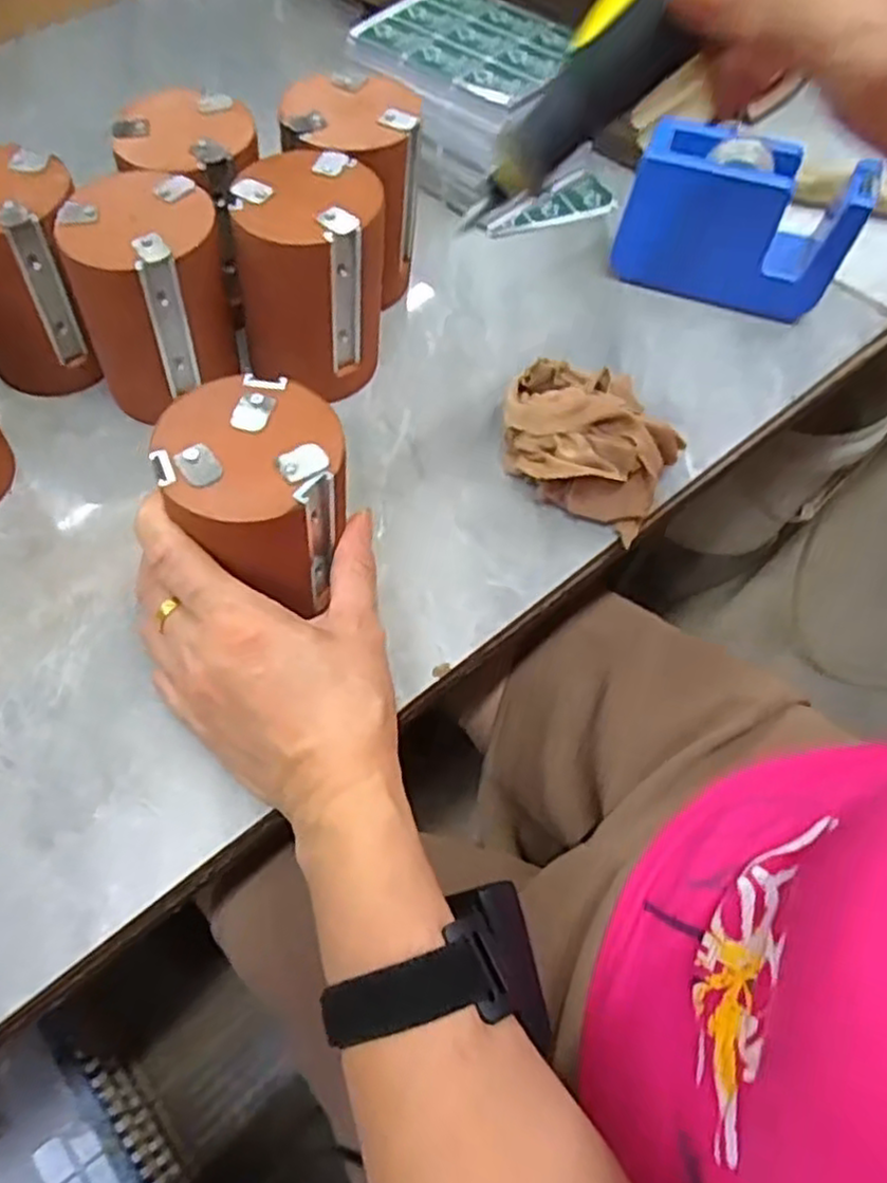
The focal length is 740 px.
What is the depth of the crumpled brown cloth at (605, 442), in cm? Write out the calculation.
Opposite edges: (506, 391), (660, 480)
Actual span ≈ 9.9 cm
Span in pixels = √((660 - 506)² + (480 - 391)²) = 178 px
Distance = focal length · actual span / span in pixels = 740 · 9.9 / 178 = 41.2 cm
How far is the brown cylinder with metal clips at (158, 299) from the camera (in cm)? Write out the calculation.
Opposite edges: (115, 172), (193, 390)
Actual span ≈ 12.8 cm
Span in pixels = √((193 - 115)² + (390 - 172)²) = 232 px
Distance = focal length · actual span / span in pixels = 740 · 12.8 / 232 = 40.8 cm
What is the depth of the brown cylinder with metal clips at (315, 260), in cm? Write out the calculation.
Opposite edges: (328, 152), (328, 402)
Actual span ≈ 14.1 cm
Span in pixels = 402 - 152 = 250 px
Distance = focal length · actual span / span in pixels = 740 · 14.1 / 250 = 41.7 cm
